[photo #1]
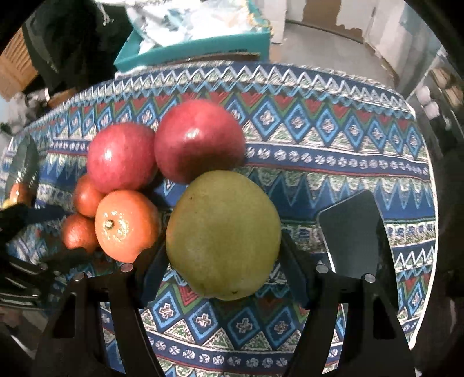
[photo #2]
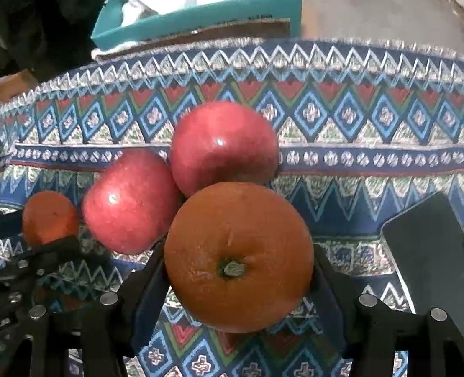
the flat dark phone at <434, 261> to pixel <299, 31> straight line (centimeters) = 39.8
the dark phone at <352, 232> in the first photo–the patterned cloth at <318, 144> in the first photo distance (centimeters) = 9.5
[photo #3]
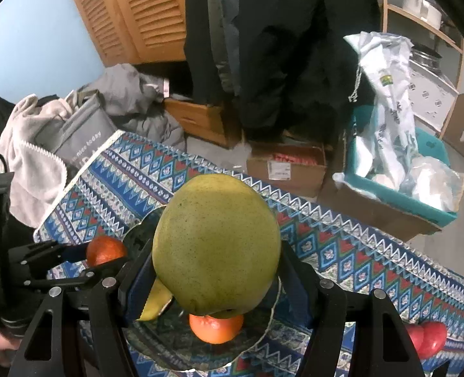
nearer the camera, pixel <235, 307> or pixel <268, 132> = pixel <235, 307>
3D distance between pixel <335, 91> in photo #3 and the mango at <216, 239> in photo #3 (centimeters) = 46.2
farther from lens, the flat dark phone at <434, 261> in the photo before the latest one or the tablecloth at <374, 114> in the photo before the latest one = tablecloth
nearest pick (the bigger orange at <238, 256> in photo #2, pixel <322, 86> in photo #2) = bigger orange at <238, 256> in photo #2
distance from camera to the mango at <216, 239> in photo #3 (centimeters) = 7.9
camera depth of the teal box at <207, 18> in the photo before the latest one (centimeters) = 32.8
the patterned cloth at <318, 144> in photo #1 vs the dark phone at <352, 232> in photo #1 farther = patterned cloth
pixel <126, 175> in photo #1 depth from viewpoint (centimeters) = 12.7
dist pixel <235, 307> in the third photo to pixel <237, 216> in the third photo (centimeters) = 4.3
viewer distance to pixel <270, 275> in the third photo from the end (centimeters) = 14.0
